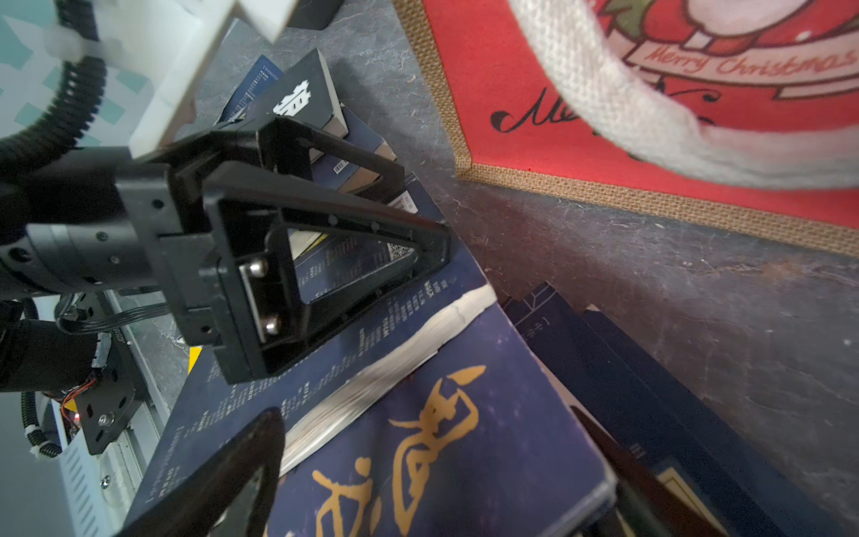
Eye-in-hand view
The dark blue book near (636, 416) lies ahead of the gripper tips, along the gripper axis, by 1 inch.
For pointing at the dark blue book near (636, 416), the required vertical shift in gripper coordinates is down.
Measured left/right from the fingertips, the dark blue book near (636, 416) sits 3 inches right.
